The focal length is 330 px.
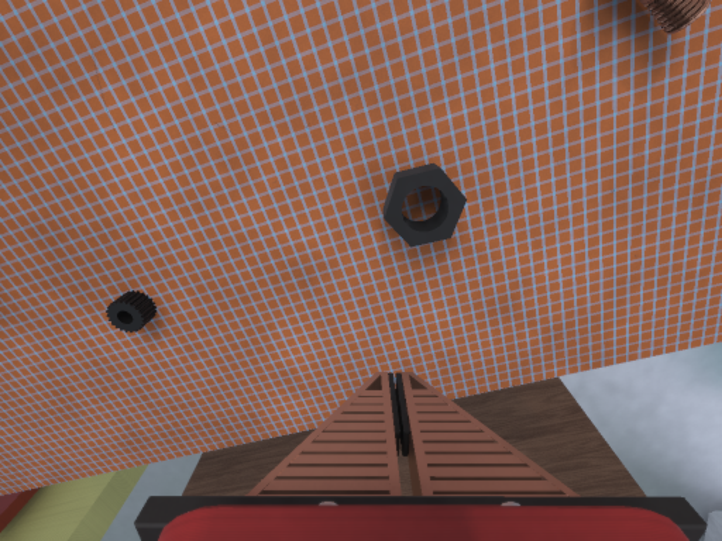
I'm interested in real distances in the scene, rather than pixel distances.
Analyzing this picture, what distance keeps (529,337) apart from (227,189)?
22.1 cm

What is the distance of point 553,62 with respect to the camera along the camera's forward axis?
0.166 meters

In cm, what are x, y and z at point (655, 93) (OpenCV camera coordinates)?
(15.0, -9.0, 17.1)

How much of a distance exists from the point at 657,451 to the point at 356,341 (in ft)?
7.186

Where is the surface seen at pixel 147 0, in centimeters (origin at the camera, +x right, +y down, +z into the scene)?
(-10.1, -12.8, 15.8)

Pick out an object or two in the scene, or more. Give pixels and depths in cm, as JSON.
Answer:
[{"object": "gear", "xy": [133, 305], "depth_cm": 21.3}, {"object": "nut", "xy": [432, 224], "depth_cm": 18.9}]

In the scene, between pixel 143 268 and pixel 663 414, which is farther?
pixel 663 414

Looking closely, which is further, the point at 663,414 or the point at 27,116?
the point at 663,414

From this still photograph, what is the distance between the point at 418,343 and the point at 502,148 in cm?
13.6

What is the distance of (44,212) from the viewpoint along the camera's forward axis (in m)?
0.202

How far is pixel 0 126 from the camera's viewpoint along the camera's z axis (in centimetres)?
18.2

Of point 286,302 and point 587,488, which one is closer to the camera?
point 286,302

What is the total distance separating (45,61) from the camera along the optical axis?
0.555 ft

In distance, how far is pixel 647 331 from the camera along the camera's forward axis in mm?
230

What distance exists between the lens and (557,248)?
206 millimetres

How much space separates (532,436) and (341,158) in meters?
0.604

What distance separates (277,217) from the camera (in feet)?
0.660

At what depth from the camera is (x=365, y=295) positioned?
0.729 ft
